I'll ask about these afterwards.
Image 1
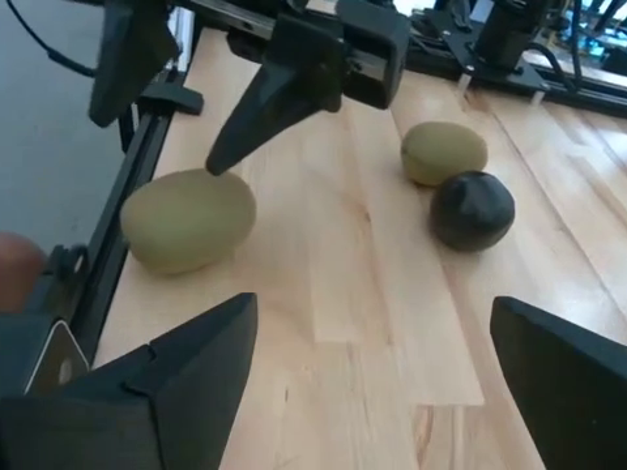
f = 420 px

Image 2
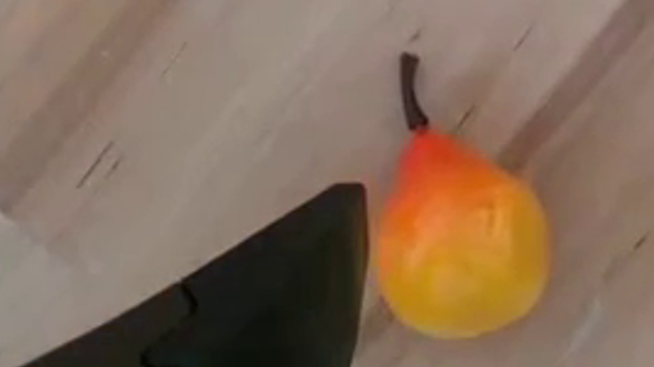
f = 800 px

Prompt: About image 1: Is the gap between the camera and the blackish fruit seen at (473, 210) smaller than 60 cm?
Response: Yep

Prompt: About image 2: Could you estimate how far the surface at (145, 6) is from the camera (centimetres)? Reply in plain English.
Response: It's 15.9 cm away.

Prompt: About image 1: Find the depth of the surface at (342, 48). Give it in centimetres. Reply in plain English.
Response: Somewhere near 19.2 cm.

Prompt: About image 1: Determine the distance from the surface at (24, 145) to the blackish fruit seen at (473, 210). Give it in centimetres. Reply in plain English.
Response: 157.1 cm or so.

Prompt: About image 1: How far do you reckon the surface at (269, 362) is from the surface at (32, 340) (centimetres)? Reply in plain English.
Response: Around 10.3 cm, point to point.

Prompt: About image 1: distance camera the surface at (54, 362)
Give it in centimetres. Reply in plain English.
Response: The depth is 15.2 cm.

